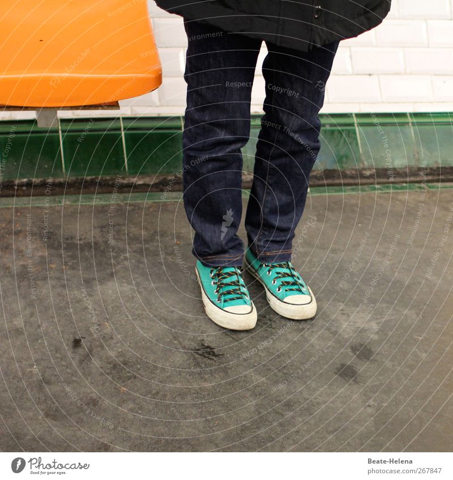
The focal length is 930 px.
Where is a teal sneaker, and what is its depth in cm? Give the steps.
Location: (226, 297)
Endpoints: (199, 260), (248, 329)
Span in pixels = √((248 - 199)² + (329 - 260)²) = 85 px
Physical span ≈ 21.7 cm
Depth = focal length · physical span / span in pixels = 930 · 21.7 / 85 = 237.4 cm
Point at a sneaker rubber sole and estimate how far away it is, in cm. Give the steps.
Location: (285, 306)
Endpoints: (244, 262), (312, 318)
Span in pixels = √((312 - 244)² + (318 - 262)²) = 88 px
Physical span ≈ 22.4 cm
Depth = focal length · physical span / span in pixels = 930 · 22.4 / 88 = 236.7 cm
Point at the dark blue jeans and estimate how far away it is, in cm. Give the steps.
Location: (232, 132)
Endpoints: (240, 264), (256, 40)
Span in pixels = √((256 - 240)² + (264 - 40)²) = 225 px
Physical span ≈ 55.6 cm
Depth = focal length · physical span / span in pixels = 930 · 55.6 / 225 = 229.8 cm
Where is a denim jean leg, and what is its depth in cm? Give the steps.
Location: (217, 139)
Endpoints: (213, 265), (218, 31)
Span in pixels = √((218 - 213)² + (265 - 31)²) = 234 px
Physical span ≈ 56.9 cm
Depth = focal length · physical span / span in pixels = 930 · 56.9 / 234 = 226.1 cm
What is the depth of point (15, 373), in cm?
212.3
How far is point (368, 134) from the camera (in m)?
3.205
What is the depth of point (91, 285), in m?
2.447
